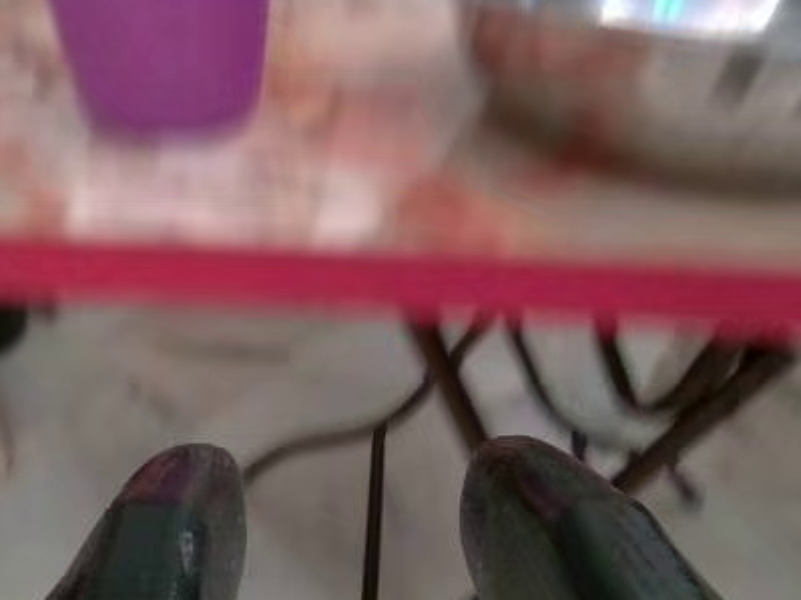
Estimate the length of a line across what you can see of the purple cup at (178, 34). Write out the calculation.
Actual size: about 5.6 cm
Opposite edges: (59, 34), (265, 34)
Size in pixels = 265 - 59 = 206 px
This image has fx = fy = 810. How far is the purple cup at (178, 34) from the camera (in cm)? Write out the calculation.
Depth = focal length * actual size / size in pixels = 810 * 5.6 / 206 = 22.0 cm
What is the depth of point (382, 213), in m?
0.194
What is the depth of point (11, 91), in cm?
26.8
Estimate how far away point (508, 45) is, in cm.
20.1
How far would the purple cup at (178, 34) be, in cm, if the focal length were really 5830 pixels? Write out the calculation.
Depth = focal length * actual size / size in pixels = 5830 * 5.6 / 206 = 158.5 cm
